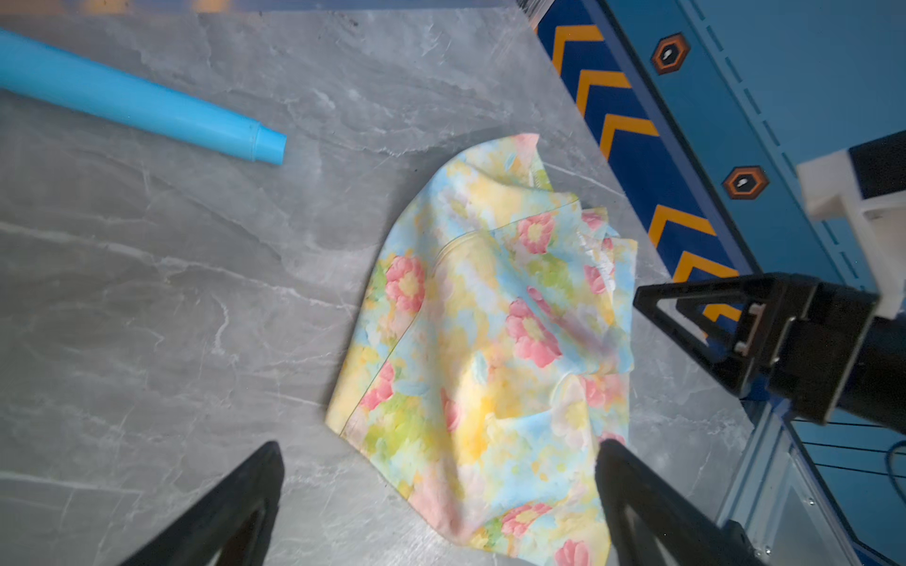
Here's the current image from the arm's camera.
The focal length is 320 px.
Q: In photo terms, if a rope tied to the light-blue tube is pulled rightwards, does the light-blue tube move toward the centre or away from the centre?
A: toward the centre
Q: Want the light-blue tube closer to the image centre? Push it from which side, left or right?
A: left
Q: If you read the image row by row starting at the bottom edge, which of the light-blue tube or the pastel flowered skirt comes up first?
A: the pastel flowered skirt
